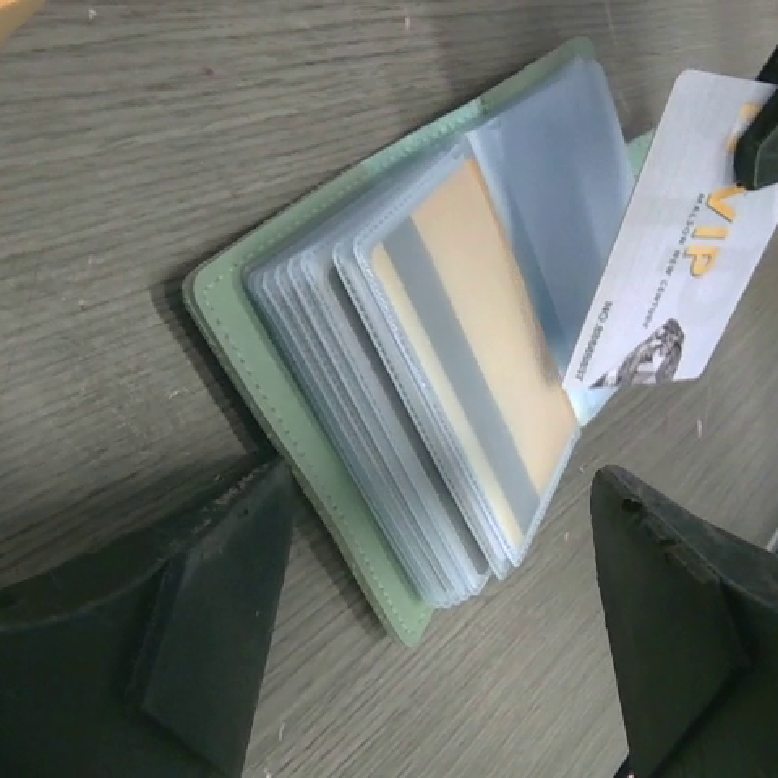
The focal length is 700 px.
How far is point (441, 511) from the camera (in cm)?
16.1
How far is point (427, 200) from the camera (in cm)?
15.6
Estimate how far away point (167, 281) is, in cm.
13.2
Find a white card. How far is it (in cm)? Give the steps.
Pixel: (699, 226)
Opposite edges: (641, 382), (754, 82)
Span in the image = sqrt((754 - 641)^2 + (382 - 82)^2) = 321 px
True span ≈ 8.3 cm
Depth = focal length * true span / span in the image = 700 * 8.3 / 321 = 18.1 cm
